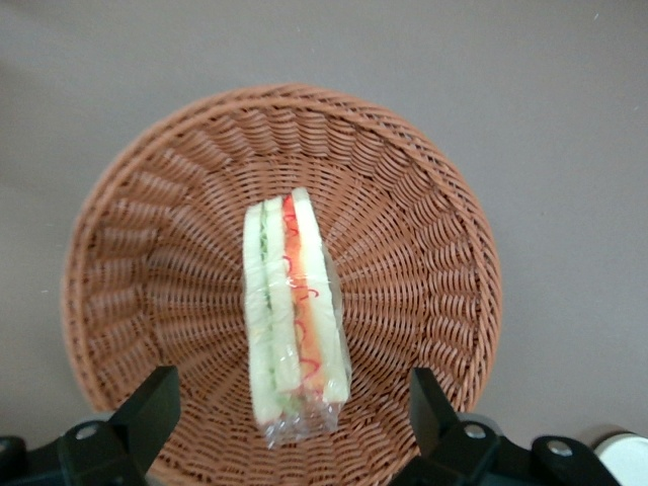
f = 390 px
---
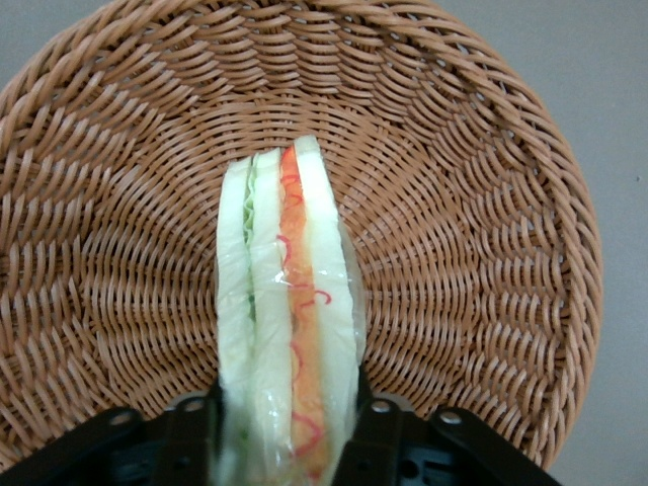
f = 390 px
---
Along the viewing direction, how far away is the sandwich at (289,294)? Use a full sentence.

The distance from the camera to the sandwich at (289,294) is 13.5 cm.

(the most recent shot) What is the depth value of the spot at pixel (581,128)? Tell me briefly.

The depth of the spot at pixel (581,128) is 22.5 cm.

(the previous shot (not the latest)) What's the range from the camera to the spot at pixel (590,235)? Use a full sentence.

The distance from the camera to the spot at pixel (590,235) comes out to 32.2 cm.

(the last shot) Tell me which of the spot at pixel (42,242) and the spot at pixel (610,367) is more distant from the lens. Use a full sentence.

As for the spot at pixel (42,242) and the spot at pixel (610,367), the farther away is the spot at pixel (610,367).

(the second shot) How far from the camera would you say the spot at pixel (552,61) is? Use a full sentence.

From where the picture was taken, the spot at pixel (552,61) is about 22.0 cm away.

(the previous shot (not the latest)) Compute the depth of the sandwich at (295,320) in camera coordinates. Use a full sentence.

Looking through the camera, the sandwich at (295,320) is about 20.4 cm away.

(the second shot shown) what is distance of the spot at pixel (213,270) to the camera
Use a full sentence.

Looking through the camera, the spot at pixel (213,270) is about 21.5 cm away.

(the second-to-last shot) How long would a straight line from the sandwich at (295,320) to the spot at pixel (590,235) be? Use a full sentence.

The Euclidean distance from the sandwich at (295,320) to the spot at pixel (590,235) measures 26.7 cm.

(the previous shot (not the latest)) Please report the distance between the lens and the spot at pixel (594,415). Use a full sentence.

The photo places the spot at pixel (594,415) at a depth of 33.5 cm.

